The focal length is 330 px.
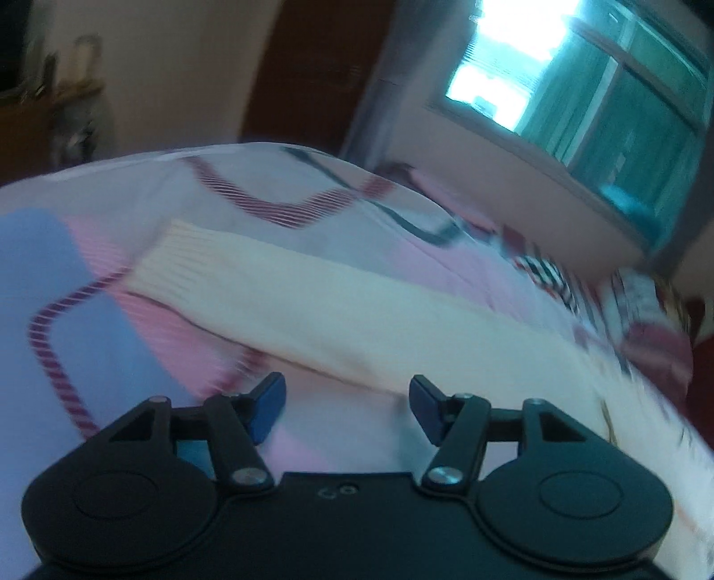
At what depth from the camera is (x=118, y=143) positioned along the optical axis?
1.308 metres

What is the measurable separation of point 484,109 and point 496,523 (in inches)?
80.45

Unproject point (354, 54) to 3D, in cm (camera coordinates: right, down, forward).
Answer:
(0.3, -143.4, 148.8)

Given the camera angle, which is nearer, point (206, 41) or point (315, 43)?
point (206, 41)

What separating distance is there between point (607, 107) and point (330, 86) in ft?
5.301

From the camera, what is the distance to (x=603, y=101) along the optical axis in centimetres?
116.1

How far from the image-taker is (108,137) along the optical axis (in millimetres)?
1232

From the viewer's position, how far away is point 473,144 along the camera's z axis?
1557 millimetres

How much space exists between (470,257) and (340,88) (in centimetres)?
174.2

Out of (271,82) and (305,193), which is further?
(271,82)

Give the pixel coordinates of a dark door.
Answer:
(312, 67)

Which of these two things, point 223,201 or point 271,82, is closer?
point 223,201

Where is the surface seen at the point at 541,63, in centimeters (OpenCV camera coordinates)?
(105.1, -137.1, 126.5)

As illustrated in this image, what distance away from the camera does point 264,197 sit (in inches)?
10.64

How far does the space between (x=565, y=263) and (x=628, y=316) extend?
1.842 ft

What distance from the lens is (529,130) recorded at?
149.3cm

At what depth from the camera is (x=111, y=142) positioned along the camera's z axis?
1.269 m

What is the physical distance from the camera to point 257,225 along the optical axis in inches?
9.48
